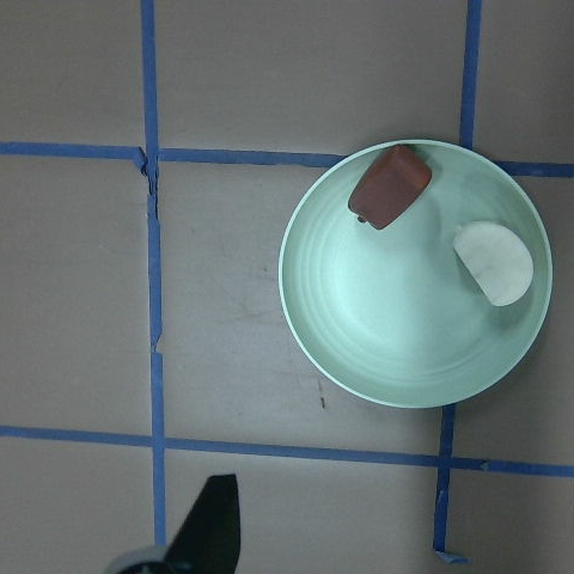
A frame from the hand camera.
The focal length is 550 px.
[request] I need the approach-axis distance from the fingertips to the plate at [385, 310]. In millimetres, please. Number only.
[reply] 276
